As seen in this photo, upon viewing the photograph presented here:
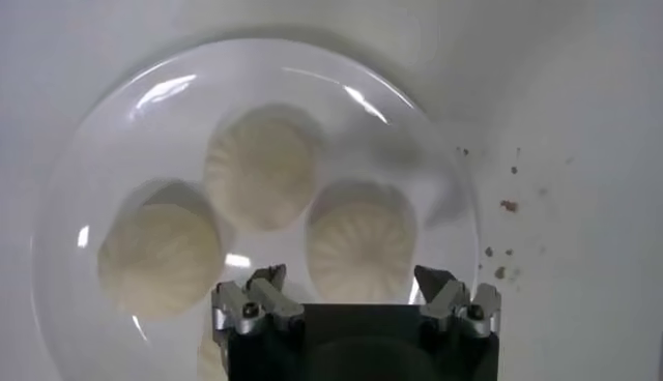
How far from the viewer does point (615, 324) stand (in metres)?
0.292

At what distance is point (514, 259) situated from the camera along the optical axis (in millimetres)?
282

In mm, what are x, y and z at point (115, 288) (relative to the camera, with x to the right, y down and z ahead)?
(-156, 68, 239)

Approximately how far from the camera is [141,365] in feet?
0.833

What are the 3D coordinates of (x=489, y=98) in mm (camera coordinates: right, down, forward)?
(125, -76, 275)

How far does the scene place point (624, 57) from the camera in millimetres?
282

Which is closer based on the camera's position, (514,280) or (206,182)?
(206,182)

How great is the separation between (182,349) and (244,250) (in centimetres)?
9.0

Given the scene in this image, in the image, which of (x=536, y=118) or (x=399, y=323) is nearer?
(x=399, y=323)

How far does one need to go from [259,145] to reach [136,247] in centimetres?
11.4

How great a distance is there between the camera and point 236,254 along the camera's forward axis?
0.855ft

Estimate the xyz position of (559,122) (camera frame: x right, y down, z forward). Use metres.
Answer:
(0.187, -0.058, 0.280)

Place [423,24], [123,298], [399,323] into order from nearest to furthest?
1. [399,323]
2. [123,298]
3. [423,24]

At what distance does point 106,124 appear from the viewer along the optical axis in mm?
232

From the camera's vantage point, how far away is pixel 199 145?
0.822ft

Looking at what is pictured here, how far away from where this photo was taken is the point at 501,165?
277mm

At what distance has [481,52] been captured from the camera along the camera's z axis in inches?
10.73

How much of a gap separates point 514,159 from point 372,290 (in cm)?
15.8

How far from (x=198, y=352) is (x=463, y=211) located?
0.229 m

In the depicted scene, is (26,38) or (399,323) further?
(26,38)

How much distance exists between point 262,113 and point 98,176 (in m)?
0.124

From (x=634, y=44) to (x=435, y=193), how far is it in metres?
0.219

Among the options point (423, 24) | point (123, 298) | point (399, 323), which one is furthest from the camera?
point (423, 24)
